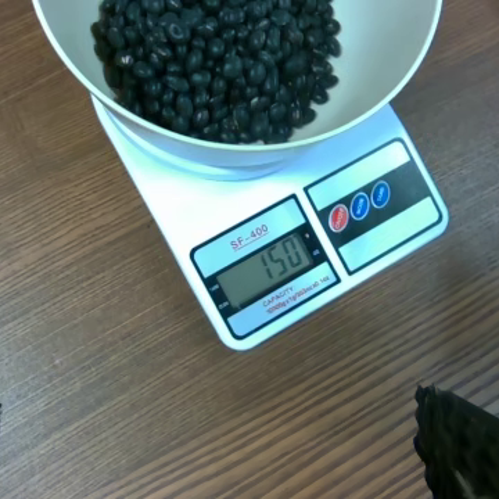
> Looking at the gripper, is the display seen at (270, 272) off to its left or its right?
right
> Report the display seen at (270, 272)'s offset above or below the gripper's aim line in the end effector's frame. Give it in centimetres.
4.6 down
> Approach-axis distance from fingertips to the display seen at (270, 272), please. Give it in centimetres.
14.5
